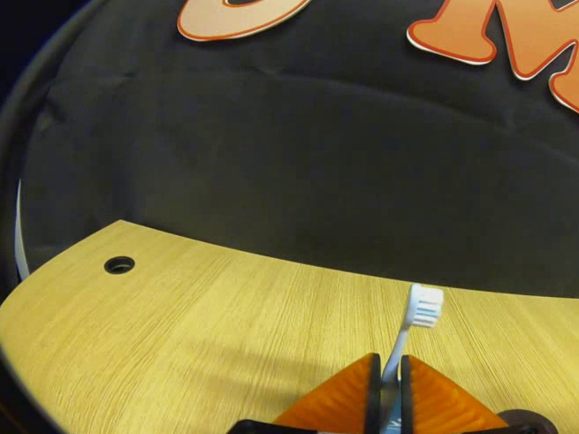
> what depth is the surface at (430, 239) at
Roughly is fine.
Around 16 inches.
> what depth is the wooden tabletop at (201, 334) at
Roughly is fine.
Around 12 inches.
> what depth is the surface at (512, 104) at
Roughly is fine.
Around 11 inches.
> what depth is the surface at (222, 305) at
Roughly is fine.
Around 14 inches.
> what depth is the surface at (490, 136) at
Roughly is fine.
Around 12 inches.
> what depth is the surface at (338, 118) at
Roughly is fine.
Around 14 inches.
